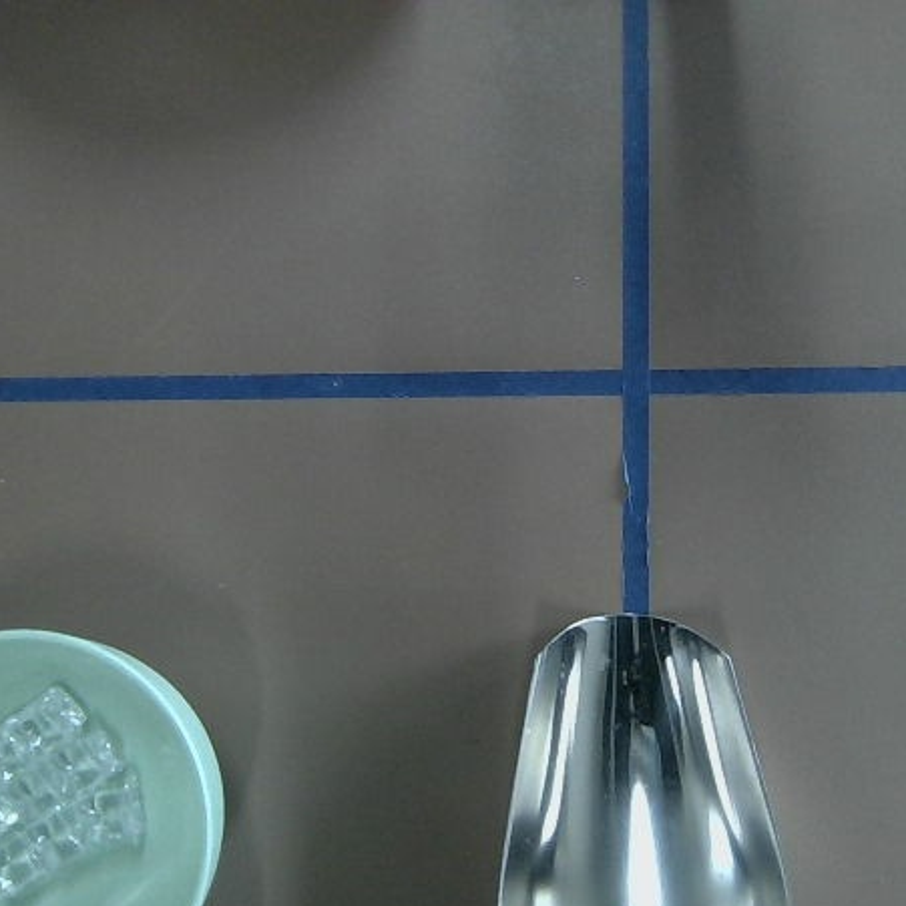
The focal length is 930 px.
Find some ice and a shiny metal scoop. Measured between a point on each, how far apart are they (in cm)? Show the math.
Ice: at (55, 802), depth: about 35.9 cm
Shiny metal scoop: at (639, 848), depth: about 32.2 cm
Gap in the image plane: about 22.1 cm
Depth gap = 35.9 - 32.2 = 3.7 cm
Distance = sqrt(gap in the image plane^2 + depth gap^2) = sqrt(22.1^2 + 3.7^2) = 22.4 cm
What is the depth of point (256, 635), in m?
0.367
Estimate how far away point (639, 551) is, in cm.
35.6
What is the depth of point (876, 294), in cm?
35.4
